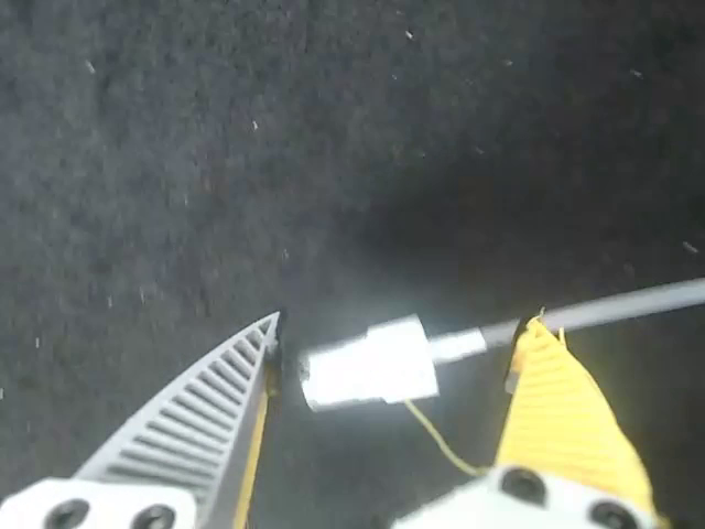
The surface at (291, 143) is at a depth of 14 cm.
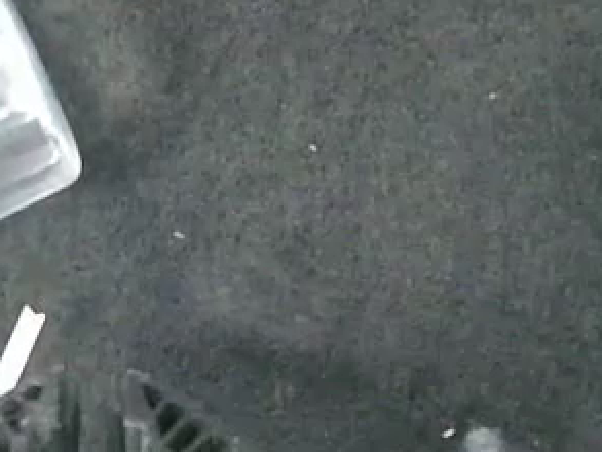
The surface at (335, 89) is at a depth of 15 cm.
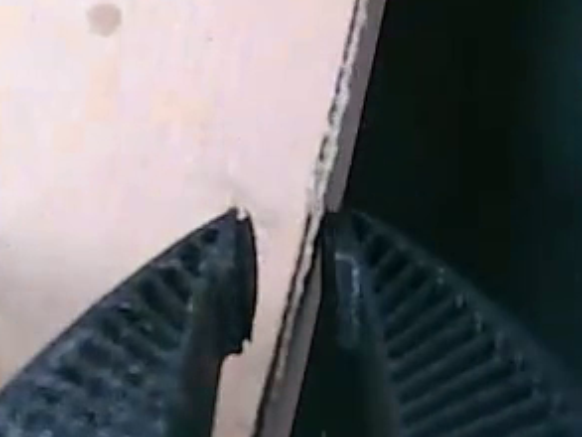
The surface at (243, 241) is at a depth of 13 cm.
